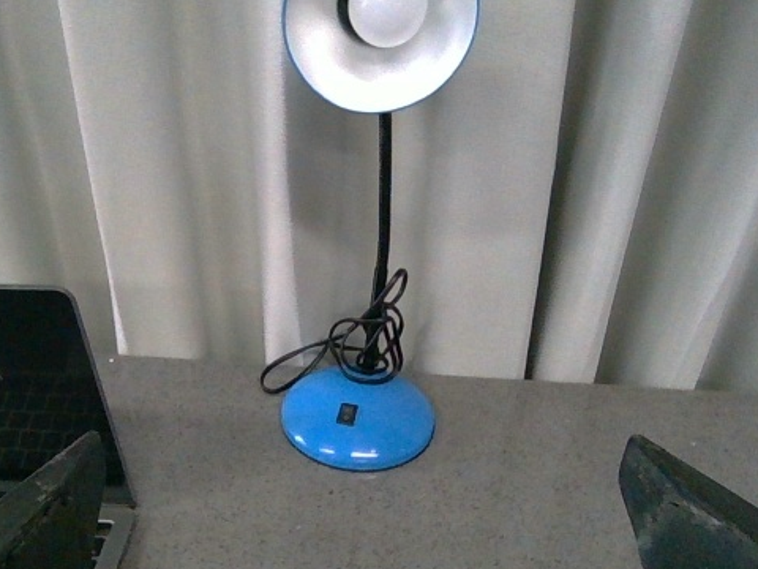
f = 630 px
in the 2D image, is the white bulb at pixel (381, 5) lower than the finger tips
no
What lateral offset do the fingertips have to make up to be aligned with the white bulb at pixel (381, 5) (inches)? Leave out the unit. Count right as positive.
+1.5
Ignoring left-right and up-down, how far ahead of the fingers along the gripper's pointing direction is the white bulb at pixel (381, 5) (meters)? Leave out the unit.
0.337
